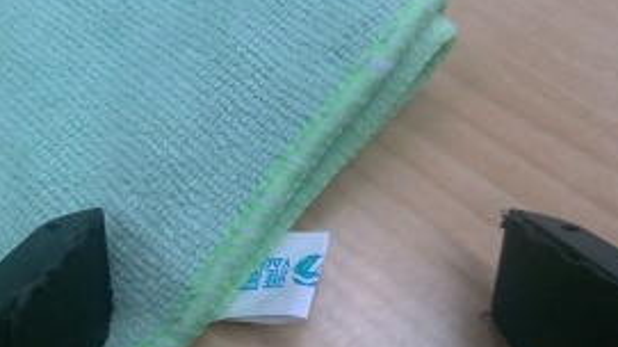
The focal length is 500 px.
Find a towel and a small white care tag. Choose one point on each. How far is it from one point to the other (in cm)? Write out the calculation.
Towel: at (153, 78), depth: about 9.9 cm
Small white care tag: at (274, 297), depth: about 9.9 cm
Gap across the image: about 5.0 cm
Depth gap = 9.9 - 9.9 = 0.0 cm
Straight-line distance = sqrt(gap across the image^2 + depth gap^2) = sqrt(5.0^2 + 0.0^2) = 5.0 cm
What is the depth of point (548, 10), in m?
0.138
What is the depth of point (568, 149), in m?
0.117
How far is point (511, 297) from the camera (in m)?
0.082
